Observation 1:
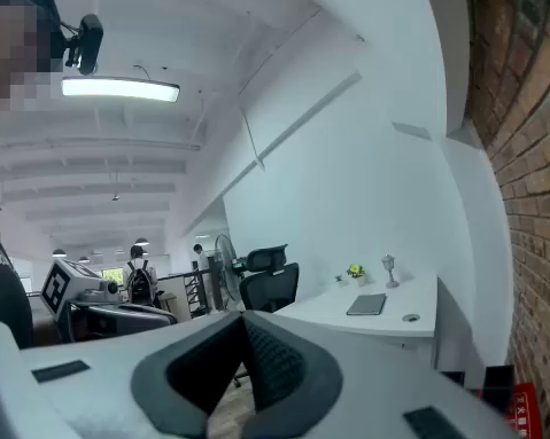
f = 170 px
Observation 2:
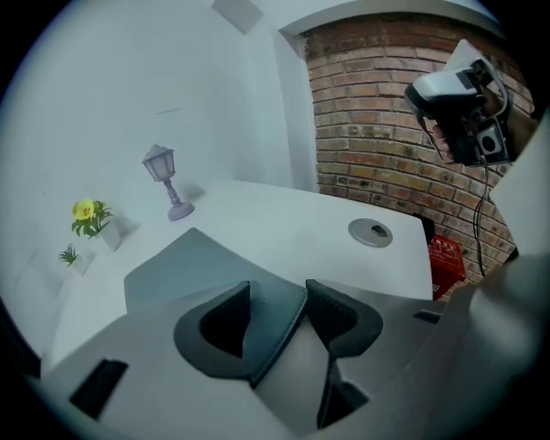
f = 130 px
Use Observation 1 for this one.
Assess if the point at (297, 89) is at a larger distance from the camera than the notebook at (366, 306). yes
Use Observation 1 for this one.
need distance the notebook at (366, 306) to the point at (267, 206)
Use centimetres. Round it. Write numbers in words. one hundred thirty-six centimetres
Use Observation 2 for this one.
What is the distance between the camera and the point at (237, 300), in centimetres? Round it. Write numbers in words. seven centimetres
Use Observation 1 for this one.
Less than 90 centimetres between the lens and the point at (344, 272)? no
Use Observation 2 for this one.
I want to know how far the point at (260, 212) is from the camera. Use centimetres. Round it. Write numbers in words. twenty-six centimetres
